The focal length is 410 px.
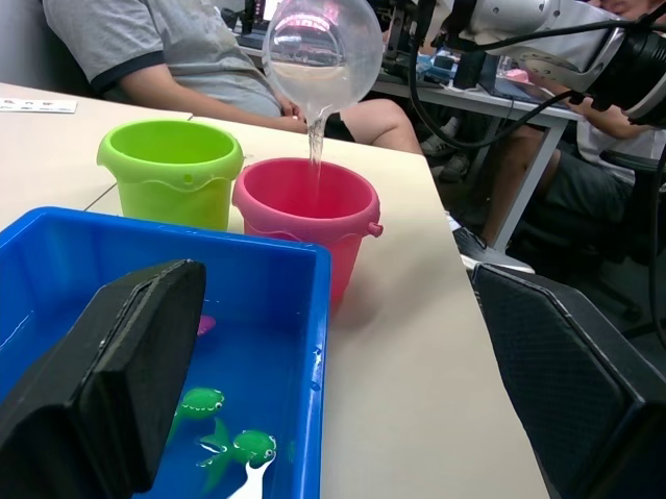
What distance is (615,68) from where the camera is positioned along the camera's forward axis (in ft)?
1.049

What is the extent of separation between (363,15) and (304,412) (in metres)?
0.271

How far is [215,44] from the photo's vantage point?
0.939 metres

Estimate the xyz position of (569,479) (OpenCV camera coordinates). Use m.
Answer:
(0.038, 0.037, 0.066)

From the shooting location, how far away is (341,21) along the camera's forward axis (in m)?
0.298

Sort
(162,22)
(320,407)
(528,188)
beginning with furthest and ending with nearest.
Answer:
(528,188), (162,22), (320,407)

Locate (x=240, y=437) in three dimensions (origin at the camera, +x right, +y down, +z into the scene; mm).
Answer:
(-51, 102, 222)

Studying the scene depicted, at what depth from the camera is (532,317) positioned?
0.247 ft

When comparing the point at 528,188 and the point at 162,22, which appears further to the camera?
the point at 528,188

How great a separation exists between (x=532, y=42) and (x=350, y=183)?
0.186 meters

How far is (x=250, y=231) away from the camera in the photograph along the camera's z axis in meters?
0.315

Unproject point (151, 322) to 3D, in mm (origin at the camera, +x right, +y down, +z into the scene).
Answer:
(-29, 12, 64)

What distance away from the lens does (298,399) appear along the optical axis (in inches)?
7.54

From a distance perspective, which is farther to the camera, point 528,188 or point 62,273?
point 528,188

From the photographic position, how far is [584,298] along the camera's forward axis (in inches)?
2.85

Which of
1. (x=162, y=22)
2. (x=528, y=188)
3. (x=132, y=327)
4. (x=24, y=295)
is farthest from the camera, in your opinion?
(x=528, y=188)

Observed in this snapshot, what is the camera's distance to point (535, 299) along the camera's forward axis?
0.075 m

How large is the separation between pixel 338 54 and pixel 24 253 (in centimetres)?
25.0

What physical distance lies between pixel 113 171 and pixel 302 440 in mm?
270

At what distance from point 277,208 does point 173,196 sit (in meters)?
0.087

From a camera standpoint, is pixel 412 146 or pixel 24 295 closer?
pixel 24 295

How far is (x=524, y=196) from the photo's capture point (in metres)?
1.321

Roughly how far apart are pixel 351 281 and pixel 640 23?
0.999 feet
